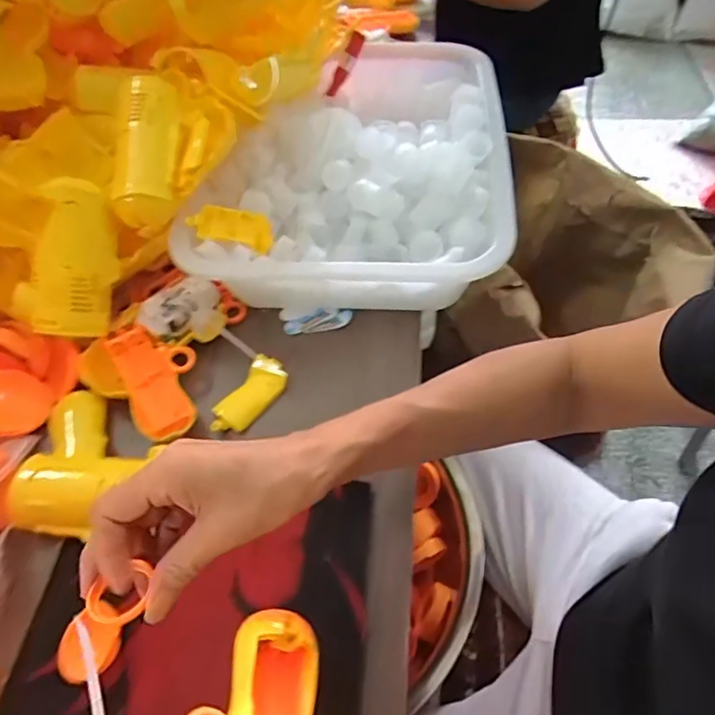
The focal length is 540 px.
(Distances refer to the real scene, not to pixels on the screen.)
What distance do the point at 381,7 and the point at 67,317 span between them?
69.7 centimetres

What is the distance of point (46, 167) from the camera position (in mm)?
486

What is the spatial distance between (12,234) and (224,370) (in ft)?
0.677

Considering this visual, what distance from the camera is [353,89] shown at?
64.6cm

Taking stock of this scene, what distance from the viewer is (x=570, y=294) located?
0.855m

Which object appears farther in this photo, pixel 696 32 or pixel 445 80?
pixel 696 32

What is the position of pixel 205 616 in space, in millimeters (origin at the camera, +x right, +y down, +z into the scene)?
(-105, 178, 369)

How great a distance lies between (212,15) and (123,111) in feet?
0.413

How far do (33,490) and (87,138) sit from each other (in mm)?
323

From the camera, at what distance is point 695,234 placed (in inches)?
26.92

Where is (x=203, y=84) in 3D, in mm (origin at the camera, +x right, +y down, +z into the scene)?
(-136, -243, 477)

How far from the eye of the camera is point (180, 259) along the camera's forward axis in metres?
0.458

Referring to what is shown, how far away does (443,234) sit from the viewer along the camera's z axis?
1.598ft

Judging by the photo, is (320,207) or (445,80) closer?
(320,207)

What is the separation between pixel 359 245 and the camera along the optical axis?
0.518m

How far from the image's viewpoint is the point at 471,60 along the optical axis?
24.08 inches

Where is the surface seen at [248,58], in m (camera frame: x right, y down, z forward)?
(-0.118, -0.325, 0.582)

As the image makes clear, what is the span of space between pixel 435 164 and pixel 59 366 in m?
0.396

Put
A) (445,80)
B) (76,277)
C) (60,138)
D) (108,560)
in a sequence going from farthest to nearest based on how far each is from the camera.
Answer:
1. (445,80)
2. (60,138)
3. (76,277)
4. (108,560)

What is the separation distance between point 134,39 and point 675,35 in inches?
78.34

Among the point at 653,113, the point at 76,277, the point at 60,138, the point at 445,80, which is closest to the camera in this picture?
the point at 76,277

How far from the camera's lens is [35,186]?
17.08 inches
